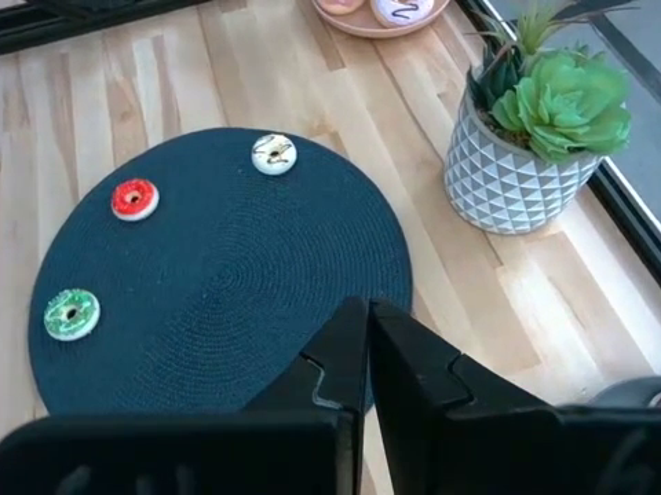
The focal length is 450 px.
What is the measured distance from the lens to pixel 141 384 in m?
0.404

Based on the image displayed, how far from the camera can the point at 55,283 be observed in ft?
1.483

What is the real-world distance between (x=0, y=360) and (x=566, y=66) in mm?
561

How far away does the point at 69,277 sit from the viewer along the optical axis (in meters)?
0.454

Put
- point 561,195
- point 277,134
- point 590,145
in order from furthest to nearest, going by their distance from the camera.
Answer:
1. point 277,134
2. point 561,195
3. point 590,145

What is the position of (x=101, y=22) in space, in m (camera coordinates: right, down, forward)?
(-0.327, -0.321, 0.630)

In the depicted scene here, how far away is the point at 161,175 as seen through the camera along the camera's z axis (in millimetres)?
505

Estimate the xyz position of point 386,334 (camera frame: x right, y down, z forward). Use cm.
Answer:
(1.0, 1.6, 8.5)

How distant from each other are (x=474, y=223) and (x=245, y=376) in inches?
10.57

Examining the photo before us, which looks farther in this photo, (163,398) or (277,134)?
(277,134)

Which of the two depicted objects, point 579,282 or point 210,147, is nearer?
point 579,282

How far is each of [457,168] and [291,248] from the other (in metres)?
0.180

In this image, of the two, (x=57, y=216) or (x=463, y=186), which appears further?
(x=57, y=216)

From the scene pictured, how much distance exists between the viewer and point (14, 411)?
1.321 ft

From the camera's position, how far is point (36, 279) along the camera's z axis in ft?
1.498

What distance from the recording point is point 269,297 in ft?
1.430

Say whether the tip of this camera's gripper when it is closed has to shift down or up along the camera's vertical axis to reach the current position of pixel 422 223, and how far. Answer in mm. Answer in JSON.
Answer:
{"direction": "up", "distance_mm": 43}

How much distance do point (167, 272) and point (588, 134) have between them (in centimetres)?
39.3

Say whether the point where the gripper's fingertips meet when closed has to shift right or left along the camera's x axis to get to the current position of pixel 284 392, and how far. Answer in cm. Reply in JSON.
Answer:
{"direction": "left", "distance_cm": 1.7}

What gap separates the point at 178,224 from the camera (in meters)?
0.475

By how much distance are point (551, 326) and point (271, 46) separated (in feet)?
1.586

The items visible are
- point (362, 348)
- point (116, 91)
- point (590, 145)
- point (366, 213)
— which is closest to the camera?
point (362, 348)

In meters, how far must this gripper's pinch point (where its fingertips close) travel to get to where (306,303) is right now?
0.325

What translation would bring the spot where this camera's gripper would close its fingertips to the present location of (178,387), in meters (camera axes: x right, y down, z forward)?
(-0.147, 0.108, 0.293)

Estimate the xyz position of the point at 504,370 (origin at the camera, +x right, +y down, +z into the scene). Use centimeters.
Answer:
(15.4, 10.9, 39.6)

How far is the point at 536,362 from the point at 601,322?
0.075 meters

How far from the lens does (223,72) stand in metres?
0.581
